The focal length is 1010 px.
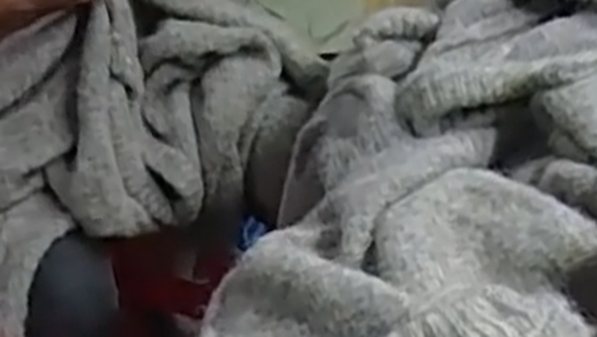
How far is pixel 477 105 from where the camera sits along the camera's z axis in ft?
2.10

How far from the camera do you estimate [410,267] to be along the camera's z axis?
0.50 metres

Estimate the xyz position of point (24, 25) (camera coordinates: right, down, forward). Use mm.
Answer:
(-276, -144, 990)

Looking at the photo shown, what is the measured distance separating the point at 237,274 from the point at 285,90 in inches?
20.00

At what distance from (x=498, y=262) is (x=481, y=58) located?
0.20 metres

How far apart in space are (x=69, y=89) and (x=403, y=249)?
1.919 ft

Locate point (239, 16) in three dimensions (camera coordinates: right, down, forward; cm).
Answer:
(-6.0, -15.7, 103.3)

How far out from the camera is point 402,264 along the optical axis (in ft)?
1.65

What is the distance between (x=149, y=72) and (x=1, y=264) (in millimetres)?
252

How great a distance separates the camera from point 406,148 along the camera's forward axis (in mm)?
626

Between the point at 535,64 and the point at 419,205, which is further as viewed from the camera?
the point at 535,64

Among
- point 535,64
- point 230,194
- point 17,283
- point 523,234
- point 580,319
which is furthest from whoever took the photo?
point 230,194

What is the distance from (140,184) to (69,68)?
0.14m

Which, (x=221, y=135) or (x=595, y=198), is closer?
(x=595, y=198)

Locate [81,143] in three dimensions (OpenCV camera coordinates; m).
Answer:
(-0.208, -0.024, 0.950)

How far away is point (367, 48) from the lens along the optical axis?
0.75m

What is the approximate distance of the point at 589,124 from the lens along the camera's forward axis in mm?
559

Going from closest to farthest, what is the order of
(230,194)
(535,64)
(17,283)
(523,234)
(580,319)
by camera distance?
(580,319)
(523,234)
(535,64)
(17,283)
(230,194)

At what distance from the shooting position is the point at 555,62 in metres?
0.61

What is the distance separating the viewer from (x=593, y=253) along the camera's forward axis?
19.83 inches

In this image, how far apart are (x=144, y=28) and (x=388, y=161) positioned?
19.75 inches

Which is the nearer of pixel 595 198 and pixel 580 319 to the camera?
pixel 580 319

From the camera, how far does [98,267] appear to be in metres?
0.95
